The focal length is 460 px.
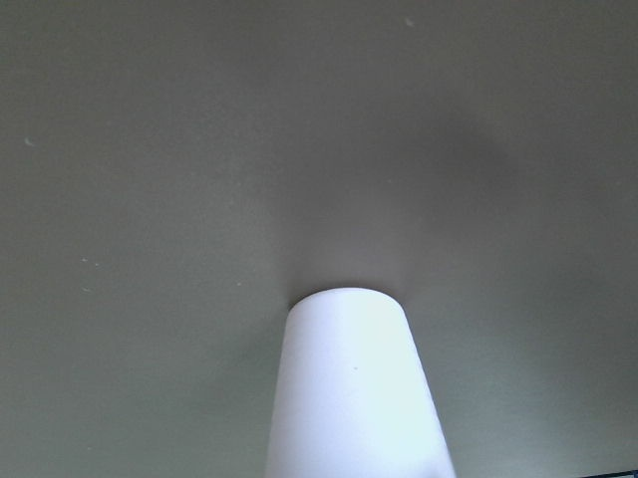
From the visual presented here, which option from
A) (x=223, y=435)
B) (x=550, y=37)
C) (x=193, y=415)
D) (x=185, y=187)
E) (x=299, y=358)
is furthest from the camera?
(x=223, y=435)

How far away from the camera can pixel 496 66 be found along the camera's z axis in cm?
12.8

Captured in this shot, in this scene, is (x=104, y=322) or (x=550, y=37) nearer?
(x=550, y=37)

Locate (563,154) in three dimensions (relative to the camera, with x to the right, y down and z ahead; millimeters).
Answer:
(82, -29, 155)

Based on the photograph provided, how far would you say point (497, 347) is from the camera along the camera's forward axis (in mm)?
280

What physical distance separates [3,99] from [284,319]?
0.504 ft

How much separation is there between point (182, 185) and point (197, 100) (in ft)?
0.119

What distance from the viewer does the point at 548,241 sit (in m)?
0.195

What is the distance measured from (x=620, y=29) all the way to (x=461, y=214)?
77mm

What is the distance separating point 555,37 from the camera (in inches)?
4.80

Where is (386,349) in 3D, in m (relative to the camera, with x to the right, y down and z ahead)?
(0.028, 0.045, 0.195)

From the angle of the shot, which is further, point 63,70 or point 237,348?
point 237,348

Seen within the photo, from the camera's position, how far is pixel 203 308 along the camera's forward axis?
0.744 ft

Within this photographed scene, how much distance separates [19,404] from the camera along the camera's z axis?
0.323m

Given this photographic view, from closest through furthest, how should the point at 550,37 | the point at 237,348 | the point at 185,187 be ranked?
the point at 550,37
the point at 185,187
the point at 237,348

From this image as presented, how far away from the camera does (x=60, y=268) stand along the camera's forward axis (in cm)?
19.4

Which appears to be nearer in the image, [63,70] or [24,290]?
[63,70]

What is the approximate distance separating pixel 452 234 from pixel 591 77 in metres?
0.075

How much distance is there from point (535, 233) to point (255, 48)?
134mm

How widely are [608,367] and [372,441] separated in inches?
9.37

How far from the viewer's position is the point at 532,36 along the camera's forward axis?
0.398ft

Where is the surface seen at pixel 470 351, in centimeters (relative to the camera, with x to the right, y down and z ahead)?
(9.1, 6.7, 28.2)

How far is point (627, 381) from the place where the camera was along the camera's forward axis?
0.342 m
